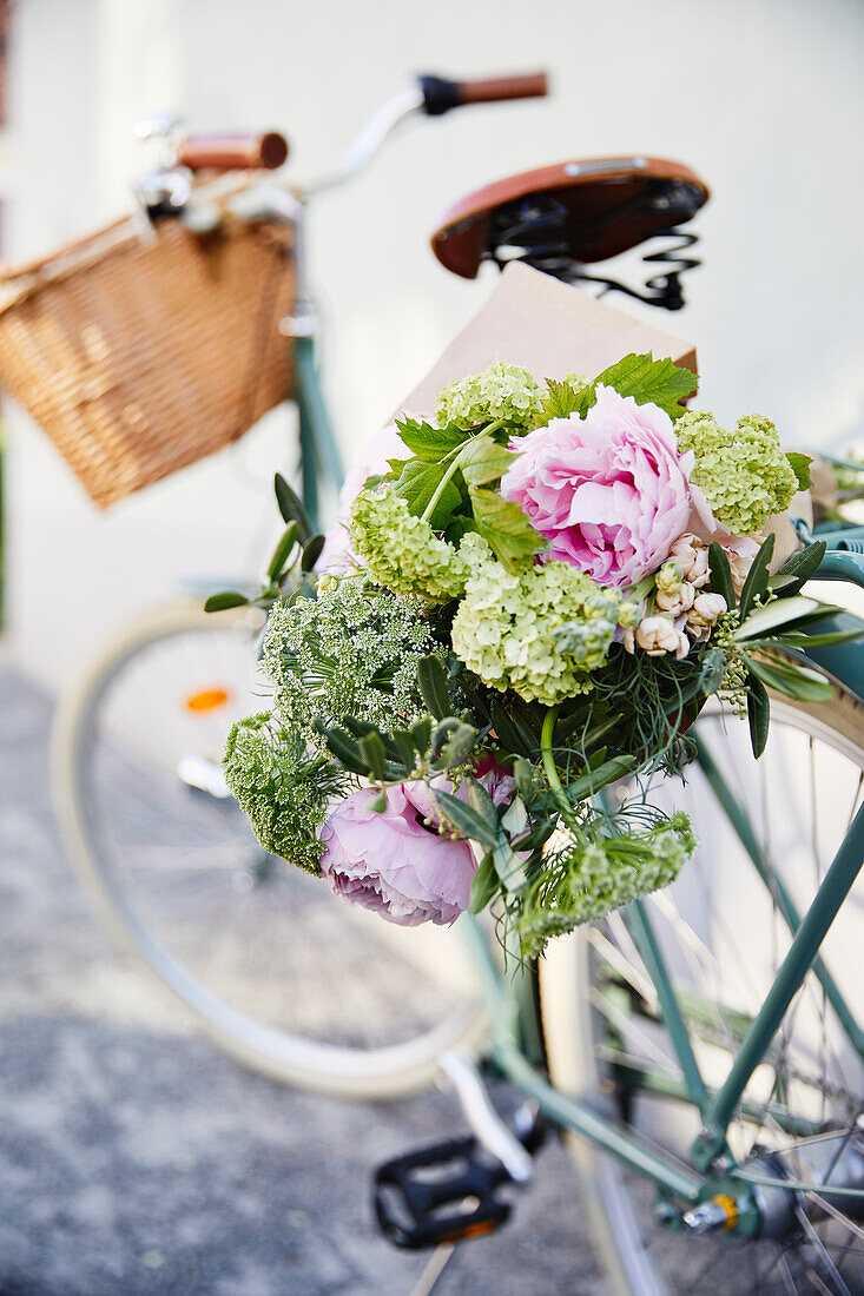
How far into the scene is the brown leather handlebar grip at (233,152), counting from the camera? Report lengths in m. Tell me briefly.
Around 1.50 meters.
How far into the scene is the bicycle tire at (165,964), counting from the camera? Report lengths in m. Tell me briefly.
Around 1.97 meters.
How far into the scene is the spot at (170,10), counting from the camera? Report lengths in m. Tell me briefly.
Around 2.83 meters.
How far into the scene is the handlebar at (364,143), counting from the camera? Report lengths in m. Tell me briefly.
Around 1.55 meters.
